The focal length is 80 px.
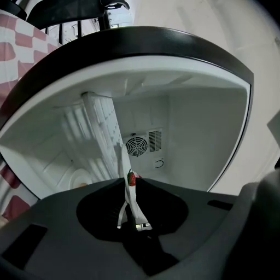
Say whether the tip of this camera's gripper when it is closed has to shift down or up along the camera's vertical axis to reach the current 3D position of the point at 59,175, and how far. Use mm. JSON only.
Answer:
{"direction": "down", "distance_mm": 59}

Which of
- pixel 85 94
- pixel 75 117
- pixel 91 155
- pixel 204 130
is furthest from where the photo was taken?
pixel 91 155

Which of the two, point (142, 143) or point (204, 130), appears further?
point (142, 143)

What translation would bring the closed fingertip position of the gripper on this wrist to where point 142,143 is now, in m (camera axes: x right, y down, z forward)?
(0.012, -0.040, 0.180)

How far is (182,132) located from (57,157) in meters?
0.385

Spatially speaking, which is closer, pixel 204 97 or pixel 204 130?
pixel 204 97

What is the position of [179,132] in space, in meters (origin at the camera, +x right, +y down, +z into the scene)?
(0.120, -0.022, 0.243)

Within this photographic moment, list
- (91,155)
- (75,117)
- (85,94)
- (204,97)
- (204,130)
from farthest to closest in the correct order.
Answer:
1. (91,155)
2. (75,117)
3. (204,130)
4. (204,97)
5. (85,94)

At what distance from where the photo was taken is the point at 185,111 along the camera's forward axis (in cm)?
19.4

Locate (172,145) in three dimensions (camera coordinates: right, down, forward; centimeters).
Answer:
(12.0, 2.1, 29.0)

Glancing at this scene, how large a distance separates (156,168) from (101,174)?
0.259m

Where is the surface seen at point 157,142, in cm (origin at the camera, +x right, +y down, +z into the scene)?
(6.4, 0.7, 30.5)

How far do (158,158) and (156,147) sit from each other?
0.185ft

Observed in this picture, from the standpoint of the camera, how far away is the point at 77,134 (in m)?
0.239

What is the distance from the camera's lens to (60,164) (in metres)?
0.188

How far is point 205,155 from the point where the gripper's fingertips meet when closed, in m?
0.157

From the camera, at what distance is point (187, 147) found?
216mm

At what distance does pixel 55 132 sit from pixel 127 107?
0.799ft

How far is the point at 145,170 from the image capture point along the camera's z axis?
37.2cm

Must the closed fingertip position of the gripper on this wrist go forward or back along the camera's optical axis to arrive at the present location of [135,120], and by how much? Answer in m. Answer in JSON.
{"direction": "forward", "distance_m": 0.142}

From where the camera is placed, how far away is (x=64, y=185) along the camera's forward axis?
0.178 m

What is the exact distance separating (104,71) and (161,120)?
9.88 inches

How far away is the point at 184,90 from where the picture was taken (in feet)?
0.564

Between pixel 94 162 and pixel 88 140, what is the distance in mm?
103

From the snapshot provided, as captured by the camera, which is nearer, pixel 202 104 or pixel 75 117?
pixel 202 104

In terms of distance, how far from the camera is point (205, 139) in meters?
0.153

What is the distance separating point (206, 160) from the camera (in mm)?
157
